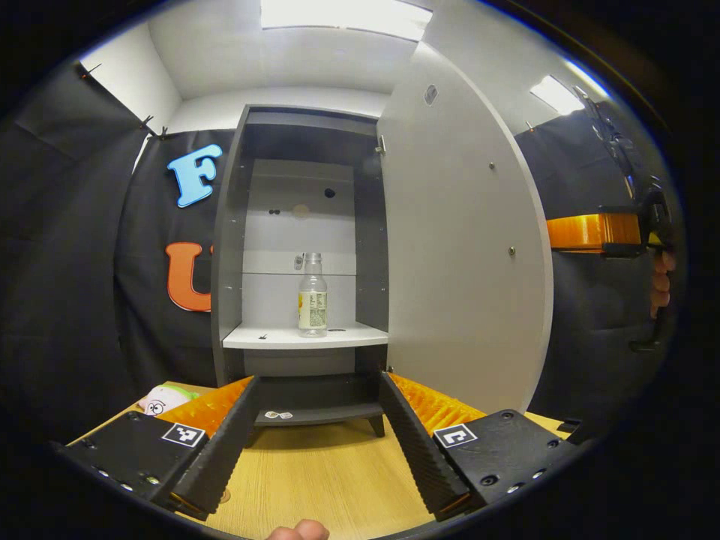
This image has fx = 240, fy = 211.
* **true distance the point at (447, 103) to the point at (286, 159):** 64.4 centimeters
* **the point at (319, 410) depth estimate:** 47.6 centimeters
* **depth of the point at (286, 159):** 75.9 centimeters
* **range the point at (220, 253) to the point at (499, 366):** 49.3 centimeters
